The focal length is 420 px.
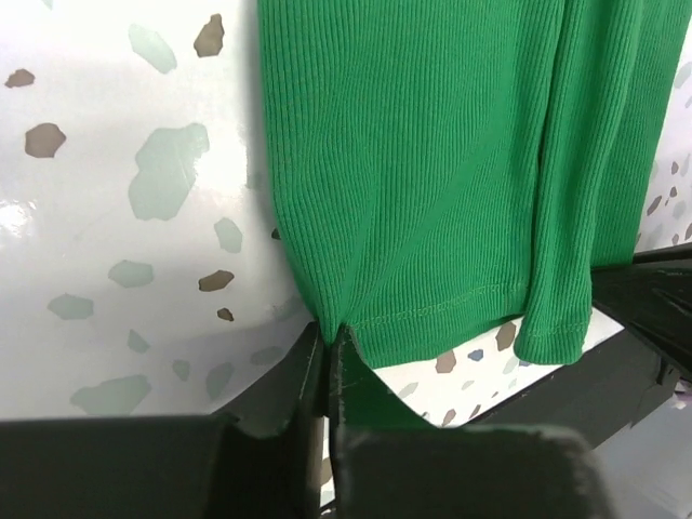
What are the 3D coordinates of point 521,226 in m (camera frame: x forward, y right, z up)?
(0.179, 0.072, 0.016)

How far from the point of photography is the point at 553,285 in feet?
0.621

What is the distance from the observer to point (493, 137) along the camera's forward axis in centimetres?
15.7

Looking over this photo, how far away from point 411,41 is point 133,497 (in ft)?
0.428

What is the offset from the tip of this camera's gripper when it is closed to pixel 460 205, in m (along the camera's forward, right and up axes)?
(0.012, 0.049, 0.046)

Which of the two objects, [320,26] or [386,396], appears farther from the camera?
[320,26]

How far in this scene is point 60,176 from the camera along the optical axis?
0.095 metres

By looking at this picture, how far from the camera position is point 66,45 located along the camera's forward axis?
3.43 inches

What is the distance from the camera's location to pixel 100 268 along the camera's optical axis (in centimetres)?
10.7

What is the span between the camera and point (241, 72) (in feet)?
0.348

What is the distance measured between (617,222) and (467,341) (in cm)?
8.9

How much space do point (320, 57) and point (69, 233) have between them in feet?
0.252

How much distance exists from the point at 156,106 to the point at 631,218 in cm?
20.1

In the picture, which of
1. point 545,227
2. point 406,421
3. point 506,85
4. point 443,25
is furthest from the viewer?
point 545,227

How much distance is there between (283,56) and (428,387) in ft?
0.511

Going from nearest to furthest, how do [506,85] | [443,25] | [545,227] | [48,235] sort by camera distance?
1. [48,235]
2. [443,25]
3. [506,85]
4. [545,227]

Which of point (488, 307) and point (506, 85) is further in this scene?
point (488, 307)

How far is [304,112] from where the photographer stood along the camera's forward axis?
0.115 meters

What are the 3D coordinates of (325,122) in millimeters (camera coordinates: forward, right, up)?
(120, -8, 40)

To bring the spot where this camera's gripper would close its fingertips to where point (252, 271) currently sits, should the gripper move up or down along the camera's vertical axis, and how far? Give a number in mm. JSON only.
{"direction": "up", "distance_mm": 22}

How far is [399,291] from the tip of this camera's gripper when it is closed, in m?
0.031

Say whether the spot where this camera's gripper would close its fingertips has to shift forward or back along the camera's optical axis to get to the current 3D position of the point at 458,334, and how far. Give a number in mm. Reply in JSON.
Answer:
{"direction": "forward", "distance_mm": 33}

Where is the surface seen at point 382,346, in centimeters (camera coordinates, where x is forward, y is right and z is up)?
(16.1, 1.1, -3.2)

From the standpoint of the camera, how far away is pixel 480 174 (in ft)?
0.529

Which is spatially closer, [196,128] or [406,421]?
[406,421]

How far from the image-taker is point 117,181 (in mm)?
102

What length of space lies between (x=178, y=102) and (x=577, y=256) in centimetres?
16.5
